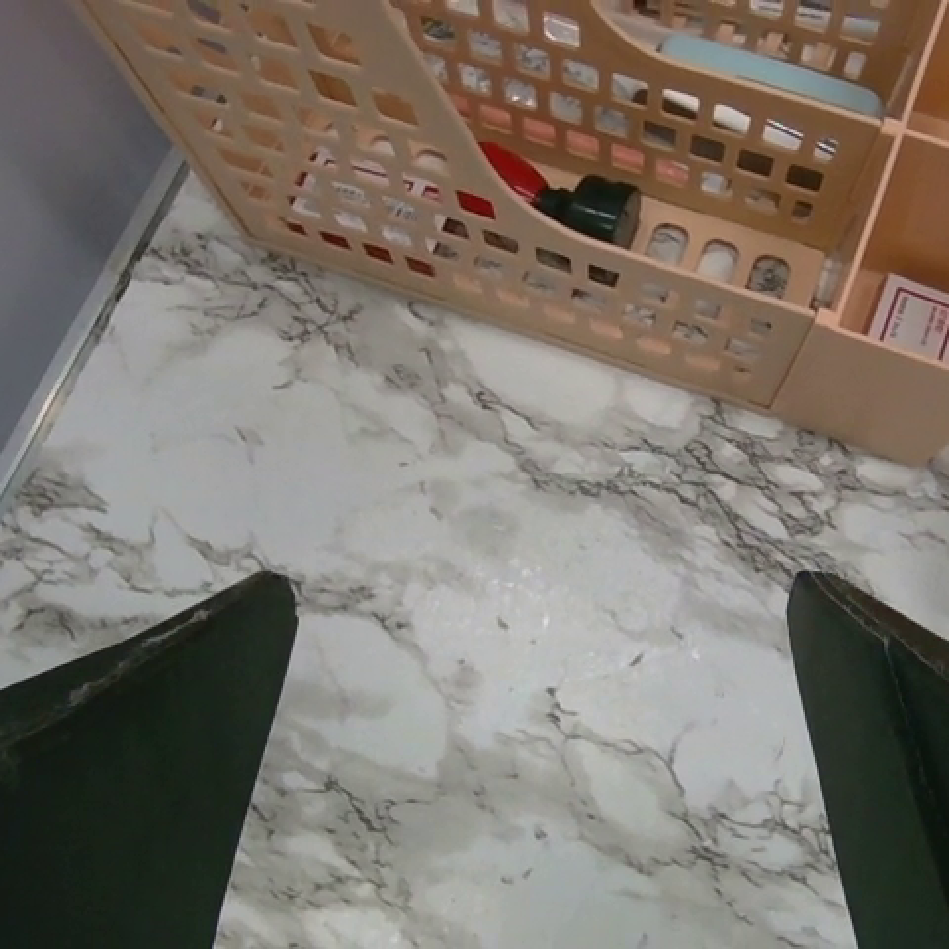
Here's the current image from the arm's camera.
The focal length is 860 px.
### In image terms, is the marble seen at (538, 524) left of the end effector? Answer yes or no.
Yes

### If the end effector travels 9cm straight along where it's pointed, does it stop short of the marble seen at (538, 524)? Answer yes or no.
Yes

